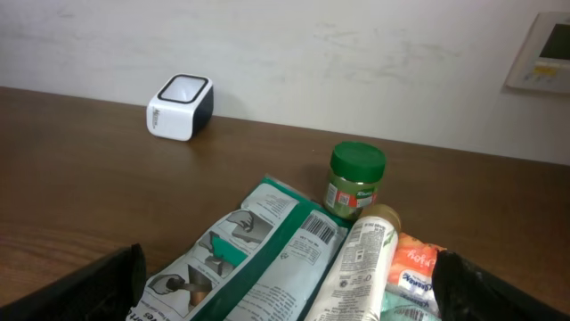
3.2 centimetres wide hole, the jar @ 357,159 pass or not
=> no
